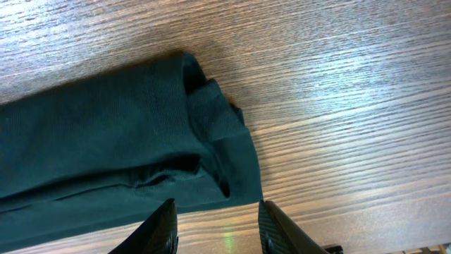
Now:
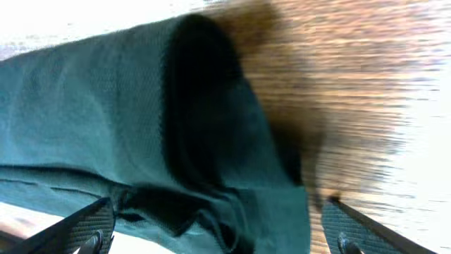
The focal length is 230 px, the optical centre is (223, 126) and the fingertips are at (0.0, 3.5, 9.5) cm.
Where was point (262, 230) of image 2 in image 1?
[231, 170]
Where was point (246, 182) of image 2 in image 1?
[220, 133]
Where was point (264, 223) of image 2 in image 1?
[232, 163]
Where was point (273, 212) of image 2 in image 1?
[235, 154]
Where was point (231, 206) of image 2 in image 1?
[212, 154]
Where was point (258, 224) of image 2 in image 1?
[228, 166]
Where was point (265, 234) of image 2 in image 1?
[233, 173]
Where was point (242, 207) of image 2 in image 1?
[217, 156]
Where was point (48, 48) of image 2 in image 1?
[65, 83]
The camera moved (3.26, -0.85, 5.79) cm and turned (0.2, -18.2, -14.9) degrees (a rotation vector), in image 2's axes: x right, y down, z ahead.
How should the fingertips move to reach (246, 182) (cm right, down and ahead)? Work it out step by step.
Match in image 1: (220, 133)
Lens distortion: small
Without the rotation = (220, 133) rotated by (-0.2, 18.2, 14.9) degrees = (292, 143)
Shift in x = 292 - 246 = 46 px
Pixels from centre = 292 - 223 = 69 px
Depth = (focal length × move right - pixels from centre × move ahead) / shift = (230 × 3.26 - 69 × 5.79) / 46 = (749.8 - 399.51) / 46 = 350.29 / 46 = 7.6 cm
Right of the camera = (x - centre x) × depth / focal length = (246 - 223) × 7.6 / 230 = 0.8 cm
Down from the camera = (y - centre y) × depth / focal length = (182 - 126) × 7.6 / 230 = 1.9 cm
Offset = (right, down, depth) - fingertips = (0.8, 1.9, 7.6) - (0.0, 3.5, 9.5) = (0.8, -1.6, -1.9) cm
Between the fingers? no
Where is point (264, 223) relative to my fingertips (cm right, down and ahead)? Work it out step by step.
Match in image 1: (232, 163)
Lens distortion: small
Without the rotation = (232, 163) rotated by (-0.2, 18.2, 14.9) degrees = (297, 177)
Shift in y = 177 - 223 = -46 px
Pixels from centre = 177 - 126 = 51 px
Depth = (focal length × move down - pixels from centre × move ahead) / shift = (230 × (-0.85) - 51 × 5.79) / (-46) = (-195.5 - 295.29) / (-46) = -490.79 / (-46) = 10.7 cm
Right of the camera = (x - centre x) × depth / focal length = (264 - 223) × 10.7 / 230 = 1.9 cm
Down from the camera = (y - centre y) × depth / focal length = (223 - 126) × 10.7 / 230 = 4.5 cm
Offset = (right, down, depth) - fingertips = (1.9, 4.5, 10.7) - (0.0, 3.5, 9.5) = (1.9, 1.0, 1.2) cm
Between the fingers? maybe
